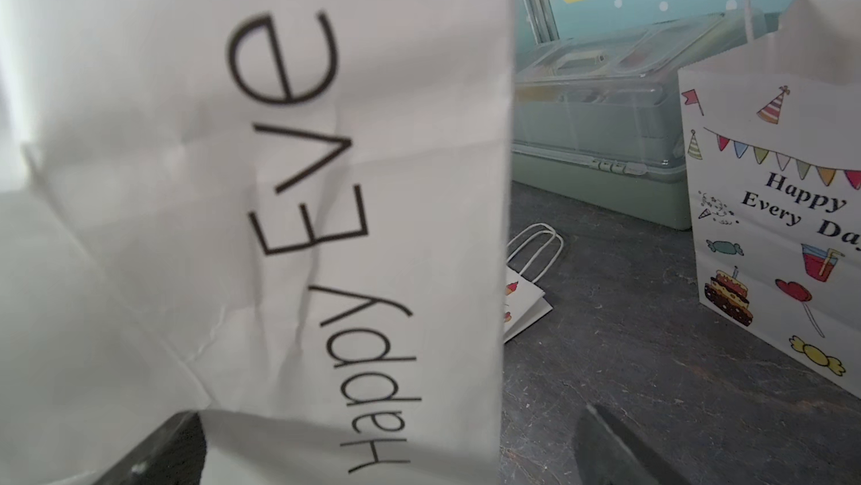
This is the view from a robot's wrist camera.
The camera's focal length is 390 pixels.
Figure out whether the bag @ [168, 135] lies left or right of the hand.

From what I can see, left.

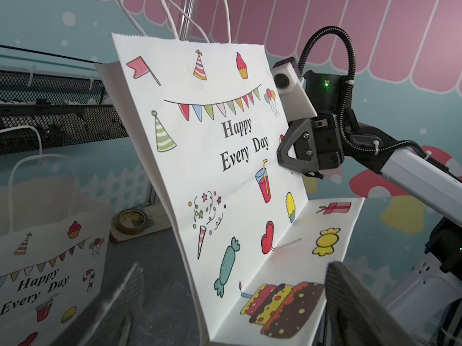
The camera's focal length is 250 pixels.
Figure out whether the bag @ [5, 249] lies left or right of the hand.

From what I can see, left.

